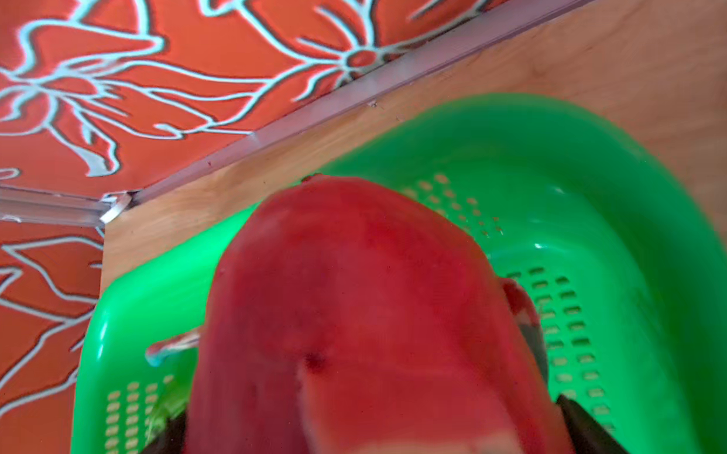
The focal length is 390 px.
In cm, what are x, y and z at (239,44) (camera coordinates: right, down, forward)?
(-8.6, -12.0, 27.1)

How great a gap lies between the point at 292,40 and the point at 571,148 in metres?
0.221

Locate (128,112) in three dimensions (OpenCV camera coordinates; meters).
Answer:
(-0.209, -0.097, 0.357)

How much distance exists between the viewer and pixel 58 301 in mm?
570

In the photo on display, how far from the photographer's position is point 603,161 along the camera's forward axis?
0.098 meters

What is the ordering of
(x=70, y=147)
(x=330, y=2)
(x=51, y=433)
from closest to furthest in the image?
(x=330, y=2), (x=70, y=147), (x=51, y=433)

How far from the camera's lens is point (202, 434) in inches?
2.70

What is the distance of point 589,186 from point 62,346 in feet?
2.214

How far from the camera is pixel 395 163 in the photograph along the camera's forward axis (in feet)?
0.467

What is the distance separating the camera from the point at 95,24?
250mm

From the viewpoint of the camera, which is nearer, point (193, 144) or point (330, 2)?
point (330, 2)

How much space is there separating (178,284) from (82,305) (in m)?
0.435

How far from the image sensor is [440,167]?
13.8 cm

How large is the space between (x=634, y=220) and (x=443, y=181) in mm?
65

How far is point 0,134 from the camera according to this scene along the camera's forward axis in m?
0.385

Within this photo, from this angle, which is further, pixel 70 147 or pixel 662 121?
pixel 70 147

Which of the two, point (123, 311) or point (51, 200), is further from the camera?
point (51, 200)

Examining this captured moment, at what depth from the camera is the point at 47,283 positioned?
56.2cm

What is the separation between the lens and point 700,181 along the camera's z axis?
156 millimetres

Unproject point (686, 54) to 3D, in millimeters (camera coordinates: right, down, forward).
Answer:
(144, -72, 162)

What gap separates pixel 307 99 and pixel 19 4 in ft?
0.616

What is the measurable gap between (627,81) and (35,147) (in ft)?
1.697

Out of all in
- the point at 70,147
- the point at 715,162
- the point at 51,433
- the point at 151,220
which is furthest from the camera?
the point at 51,433
